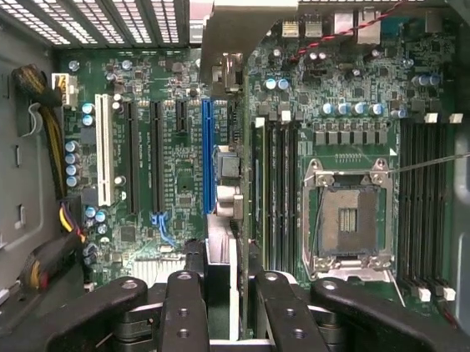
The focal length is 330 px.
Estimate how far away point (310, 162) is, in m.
0.268
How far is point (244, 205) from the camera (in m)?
0.123
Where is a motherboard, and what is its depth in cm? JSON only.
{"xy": [333, 112], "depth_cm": 26.6}
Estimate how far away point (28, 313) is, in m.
0.172
